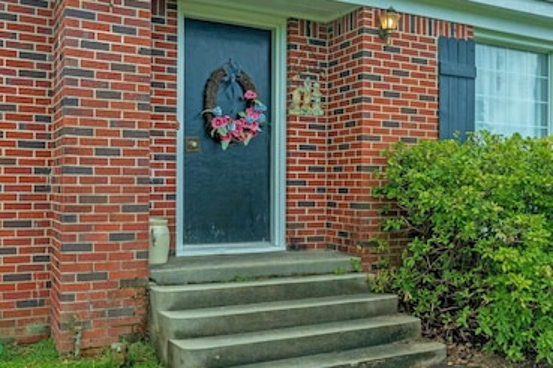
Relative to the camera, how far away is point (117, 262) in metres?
4.22

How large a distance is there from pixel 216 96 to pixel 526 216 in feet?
9.19

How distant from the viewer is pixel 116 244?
13.9 feet

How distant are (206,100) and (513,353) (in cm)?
324

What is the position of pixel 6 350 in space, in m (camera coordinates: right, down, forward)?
(-1.93, 1.20, 4.31)

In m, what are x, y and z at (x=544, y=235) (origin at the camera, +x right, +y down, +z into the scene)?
(1.87, 0.36, 3.97)

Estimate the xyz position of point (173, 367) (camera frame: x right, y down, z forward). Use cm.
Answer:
(-66, 118, 378)

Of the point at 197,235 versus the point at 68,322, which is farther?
the point at 197,235

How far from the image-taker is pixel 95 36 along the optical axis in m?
4.23

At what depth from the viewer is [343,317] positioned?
4382mm

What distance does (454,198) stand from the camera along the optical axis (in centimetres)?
433

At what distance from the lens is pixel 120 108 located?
4.29m

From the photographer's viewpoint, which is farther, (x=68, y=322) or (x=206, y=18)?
(x=206, y=18)

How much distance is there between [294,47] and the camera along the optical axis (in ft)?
18.3

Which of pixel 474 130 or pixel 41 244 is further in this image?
pixel 474 130

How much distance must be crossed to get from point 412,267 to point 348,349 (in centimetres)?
100

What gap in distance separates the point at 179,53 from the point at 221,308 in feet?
7.39

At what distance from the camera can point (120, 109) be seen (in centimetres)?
429

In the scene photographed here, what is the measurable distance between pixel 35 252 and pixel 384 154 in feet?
9.68

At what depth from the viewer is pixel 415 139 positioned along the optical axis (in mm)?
5400

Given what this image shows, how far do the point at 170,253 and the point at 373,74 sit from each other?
2379mm
